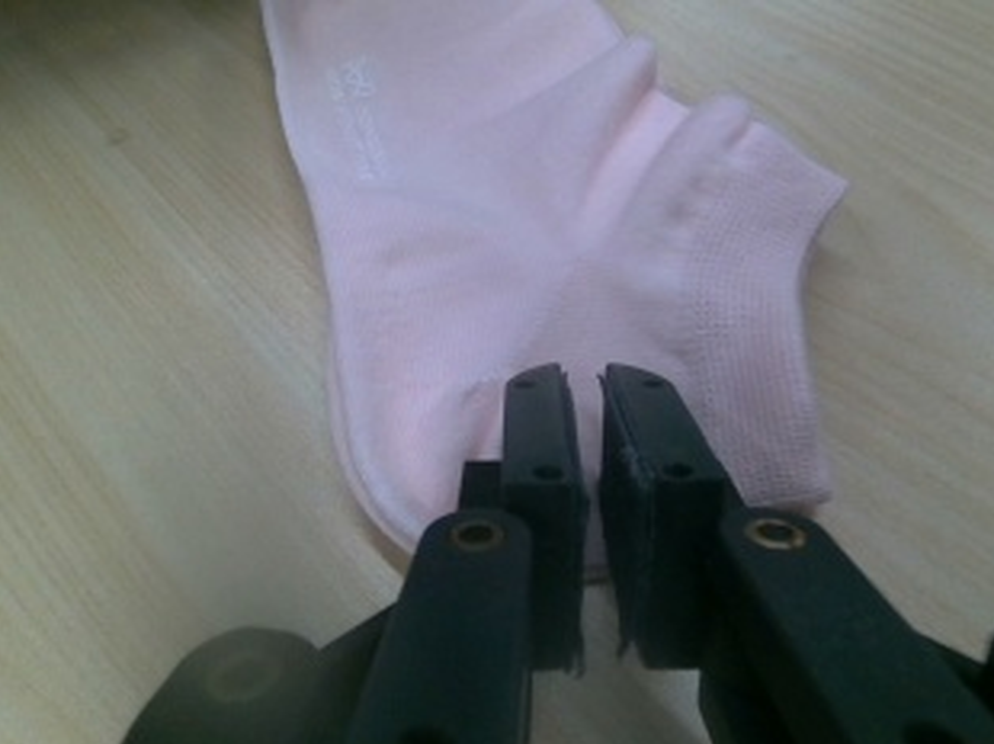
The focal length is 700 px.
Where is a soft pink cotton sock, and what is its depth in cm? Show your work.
Pixel: (565, 222)
Edge pixels: (329, 275), (820, 223)
Size in the image = √((820 - 329)² + (275 - 223)²) = 494 px
Actual size ≈ 8.9 cm
Depth = focal length × actual size / size in the image = 700 × 8.9 / 494 = 12.6 cm
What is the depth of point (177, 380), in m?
0.129
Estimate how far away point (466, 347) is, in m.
0.113
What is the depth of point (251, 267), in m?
0.142
